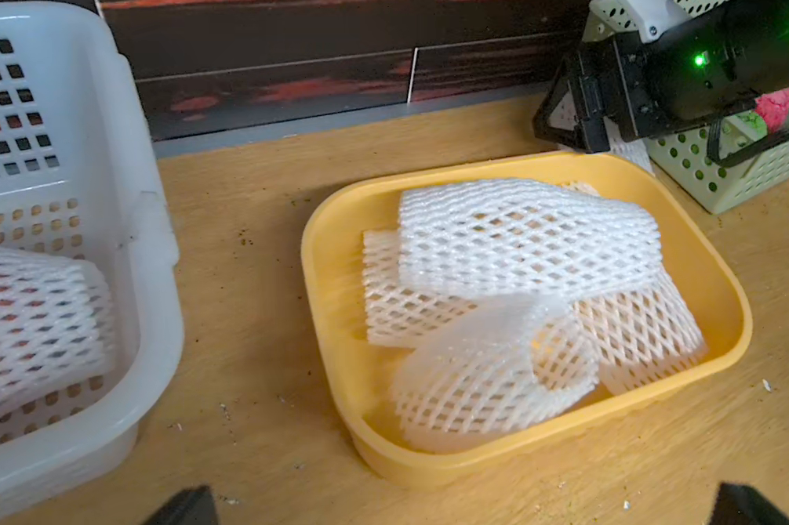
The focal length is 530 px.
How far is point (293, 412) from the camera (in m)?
0.29
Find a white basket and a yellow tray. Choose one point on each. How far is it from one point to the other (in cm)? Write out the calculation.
White basket: at (139, 196), depth ≈ 22.8 cm
Yellow tray: at (734, 308), depth ≈ 30.8 cm
Offset in the image plane ≈ 30.5 cm
Depth offset = 30.8 - 22.8 = 8.0 cm
Total distance = sqrt(offset in the image plane^2 + depth offset^2) = sqrt(30.5^2 + 8.0^2) = 31.5 cm
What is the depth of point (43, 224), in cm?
32.3
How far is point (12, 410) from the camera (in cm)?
24.1
